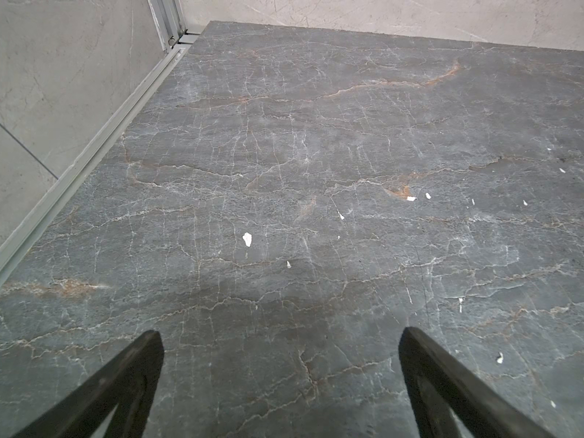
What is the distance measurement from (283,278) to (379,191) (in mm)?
101

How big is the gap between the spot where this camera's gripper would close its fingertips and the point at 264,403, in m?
0.051

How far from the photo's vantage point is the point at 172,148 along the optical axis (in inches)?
8.67

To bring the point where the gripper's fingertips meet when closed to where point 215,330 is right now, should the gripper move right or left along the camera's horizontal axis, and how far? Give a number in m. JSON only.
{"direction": "left", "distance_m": 0.040}

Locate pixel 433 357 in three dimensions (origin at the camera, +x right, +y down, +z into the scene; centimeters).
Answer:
(4.3, 4.0, 7.9)

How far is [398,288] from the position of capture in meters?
0.159

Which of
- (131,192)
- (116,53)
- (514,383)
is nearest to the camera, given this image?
(514,383)

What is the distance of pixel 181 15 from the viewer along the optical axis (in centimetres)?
37.0

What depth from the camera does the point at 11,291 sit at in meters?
0.151

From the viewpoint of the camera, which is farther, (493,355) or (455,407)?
(493,355)

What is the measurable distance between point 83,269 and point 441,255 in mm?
241

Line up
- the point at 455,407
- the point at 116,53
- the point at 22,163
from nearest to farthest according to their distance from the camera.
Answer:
1. the point at 455,407
2. the point at 22,163
3. the point at 116,53

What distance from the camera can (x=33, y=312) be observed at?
0.476 feet

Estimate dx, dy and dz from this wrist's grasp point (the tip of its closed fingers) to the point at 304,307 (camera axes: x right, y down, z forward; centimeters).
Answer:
(1.3, 0.1, 5.6)

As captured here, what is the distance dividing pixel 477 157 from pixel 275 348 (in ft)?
0.725

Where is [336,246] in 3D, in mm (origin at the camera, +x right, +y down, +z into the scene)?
(30, 18, 172)

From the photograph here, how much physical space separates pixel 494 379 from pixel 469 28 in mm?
400

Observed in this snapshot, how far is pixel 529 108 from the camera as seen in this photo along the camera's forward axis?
10.11 inches

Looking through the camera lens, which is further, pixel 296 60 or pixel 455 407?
pixel 296 60

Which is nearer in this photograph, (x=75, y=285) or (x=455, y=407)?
(x=455, y=407)

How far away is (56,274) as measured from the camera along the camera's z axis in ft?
0.518

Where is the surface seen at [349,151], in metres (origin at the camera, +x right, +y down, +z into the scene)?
(0.051, -0.056, 0.221)

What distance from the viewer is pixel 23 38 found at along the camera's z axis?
0.682 ft

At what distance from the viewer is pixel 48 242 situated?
0.555 feet

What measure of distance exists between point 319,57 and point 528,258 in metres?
0.283

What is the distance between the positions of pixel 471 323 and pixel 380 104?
0.199 metres

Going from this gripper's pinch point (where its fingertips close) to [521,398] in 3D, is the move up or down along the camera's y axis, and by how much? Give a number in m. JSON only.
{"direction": "down", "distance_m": 0.036}
